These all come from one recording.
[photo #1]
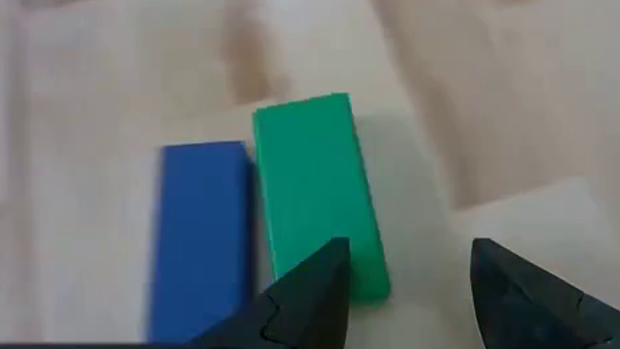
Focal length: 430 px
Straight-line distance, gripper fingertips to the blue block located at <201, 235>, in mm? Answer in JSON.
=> {"answer_mm": 57}
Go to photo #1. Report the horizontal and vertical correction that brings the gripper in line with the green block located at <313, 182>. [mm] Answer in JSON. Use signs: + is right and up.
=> {"right_mm": -27, "up_mm": 16}
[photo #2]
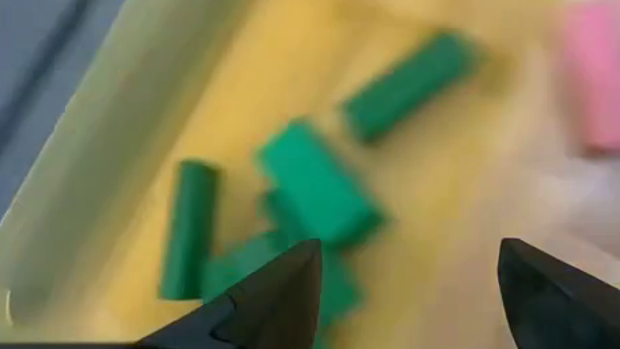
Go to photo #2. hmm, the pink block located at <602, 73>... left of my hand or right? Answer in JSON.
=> {"answer": "right"}
